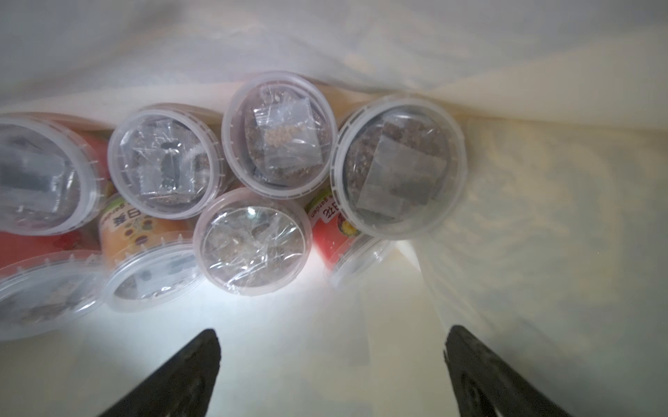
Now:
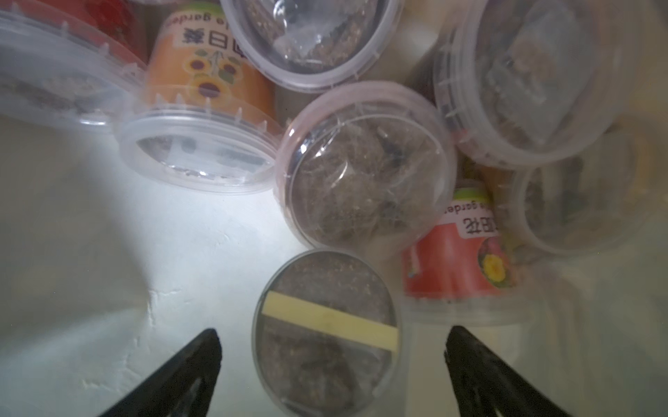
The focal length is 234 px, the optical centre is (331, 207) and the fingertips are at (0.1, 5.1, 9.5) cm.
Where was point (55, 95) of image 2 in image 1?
[54, 305]
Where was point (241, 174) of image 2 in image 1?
[191, 272]
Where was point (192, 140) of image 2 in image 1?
[146, 270]
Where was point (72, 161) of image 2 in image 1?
[79, 343]
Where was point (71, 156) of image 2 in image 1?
[77, 340]
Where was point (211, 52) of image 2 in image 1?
[133, 221]
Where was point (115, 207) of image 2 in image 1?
[120, 353]
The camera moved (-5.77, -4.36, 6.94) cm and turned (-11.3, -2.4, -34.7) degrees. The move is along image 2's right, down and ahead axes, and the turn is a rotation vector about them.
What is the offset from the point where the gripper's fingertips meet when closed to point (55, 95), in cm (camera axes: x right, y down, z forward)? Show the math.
In image 1: (54, 305)
Lens distortion: small, but non-square pixels can throw off triangulation
Estimated depth ≈ 10.8 cm
Right of the camera ≈ -12.8 cm
Down from the camera ≈ -4.9 cm
Offset = (right, down, depth) - fingertips = (-12.8, -4.9, 10.8) - (0.1, 5.1, 9.5) = (-12.9, -10.0, 1.3) cm
If I closed now, would that point be between the fingertips? no
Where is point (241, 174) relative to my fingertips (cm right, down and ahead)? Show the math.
In image 1: (191, 272)
Lens distortion: small
Corrected for the turn = (191, 272) rotated by (11.3, 2.4, 34.7) degrees = (205, 141)
Parallax in x = 205 - 241 = -36 px
Pixels from centre = 205 - 331 = -126 px
Depth = (focal length * move right - pixels from centre * move ahead) / parallax = (234 * (-5.77) - (-126) * 6.94) / (-36) = (-1350.18 - (-874.44)) / (-36) = -475.74 / (-36) = 13.2 cm
Right of the camera ≈ -5.1 cm
Down from the camera ≈ -1.7 cm
Offset = (right, down, depth) - fingertips = (-5.1, -1.7, 13.2) - (0.1, 5.1, 9.5) = (-5.2, -6.8, 3.7) cm
If I closed now, would that point be between the fingertips? no
